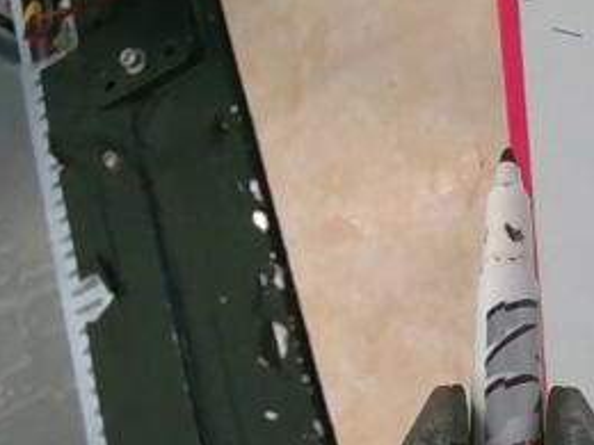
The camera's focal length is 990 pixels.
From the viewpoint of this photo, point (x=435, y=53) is 47.0cm away.
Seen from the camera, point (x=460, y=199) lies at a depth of 44.4cm.
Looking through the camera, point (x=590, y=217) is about 34.1cm away.
